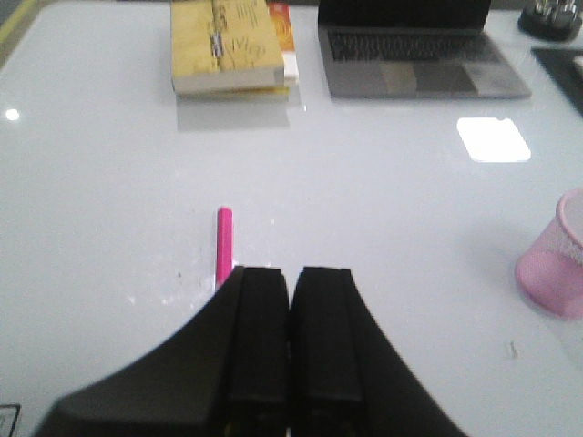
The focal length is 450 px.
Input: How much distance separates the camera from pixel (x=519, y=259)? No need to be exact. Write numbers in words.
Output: four hundred fifty-eight millimetres
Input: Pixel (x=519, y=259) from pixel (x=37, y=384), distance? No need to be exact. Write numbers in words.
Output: four hundred fifty-five millimetres
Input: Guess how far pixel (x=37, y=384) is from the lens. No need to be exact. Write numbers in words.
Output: three hundred sixty-one millimetres
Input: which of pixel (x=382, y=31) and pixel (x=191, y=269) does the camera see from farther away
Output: pixel (x=382, y=31)
